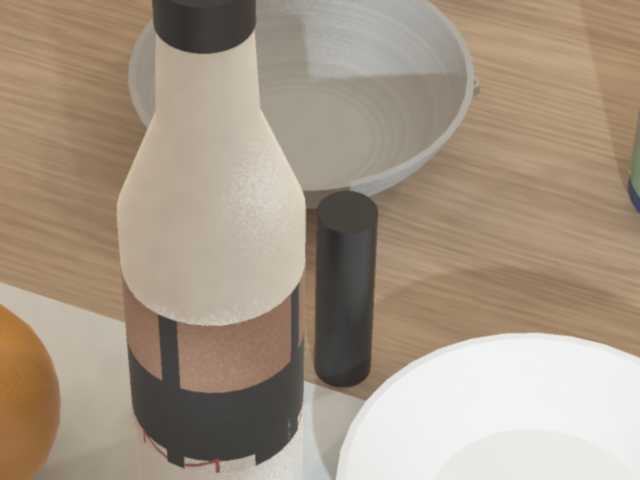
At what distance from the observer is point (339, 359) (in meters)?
0.76

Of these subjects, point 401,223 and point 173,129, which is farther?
point 401,223

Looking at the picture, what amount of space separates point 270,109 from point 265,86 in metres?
0.01

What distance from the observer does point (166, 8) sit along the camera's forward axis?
0.57 m

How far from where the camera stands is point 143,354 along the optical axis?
2.174 ft

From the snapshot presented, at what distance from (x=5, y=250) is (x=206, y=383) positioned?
0.19 meters

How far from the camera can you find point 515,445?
2.451 feet

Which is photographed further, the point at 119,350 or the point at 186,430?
the point at 119,350

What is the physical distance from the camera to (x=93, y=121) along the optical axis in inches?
34.47

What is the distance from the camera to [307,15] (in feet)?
2.92

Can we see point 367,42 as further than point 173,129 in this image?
Yes

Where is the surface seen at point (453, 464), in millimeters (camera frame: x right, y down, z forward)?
(49, 82, 740)

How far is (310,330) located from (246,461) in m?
0.11

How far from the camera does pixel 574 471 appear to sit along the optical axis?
2.424ft

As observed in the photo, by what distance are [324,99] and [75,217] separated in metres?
0.12

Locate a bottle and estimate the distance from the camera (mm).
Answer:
[213, 262], 619 mm

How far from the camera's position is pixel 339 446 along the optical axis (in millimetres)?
751

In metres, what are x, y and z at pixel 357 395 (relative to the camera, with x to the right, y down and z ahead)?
(0.014, 0.059, 0.769)
